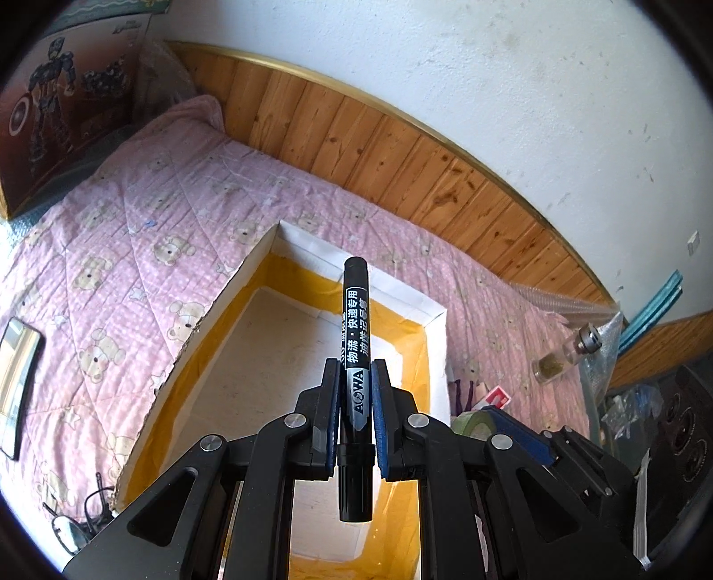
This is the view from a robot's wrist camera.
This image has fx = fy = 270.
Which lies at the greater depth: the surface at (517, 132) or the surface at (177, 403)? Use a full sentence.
Depth comparison of the surface at (517, 132) and the surface at (177, 403): the farther is the surface at (517, 132).

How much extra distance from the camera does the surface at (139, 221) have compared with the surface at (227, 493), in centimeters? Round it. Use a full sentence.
From the viewpoint, the surface at (139, 221) is farther than the surface at (227, 493) by approximately 27 centimeters.

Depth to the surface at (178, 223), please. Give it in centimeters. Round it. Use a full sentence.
From the lens, the surface at (178, 223) is about 36 centimeters away.

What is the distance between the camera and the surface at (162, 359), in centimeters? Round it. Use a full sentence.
The distance from the camera to the surface at (162, 359) is 25 centimeters.

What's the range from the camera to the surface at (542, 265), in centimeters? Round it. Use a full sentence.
Along the camera's viewing axis, the surface at (542, 265) is 67 centimeters out.

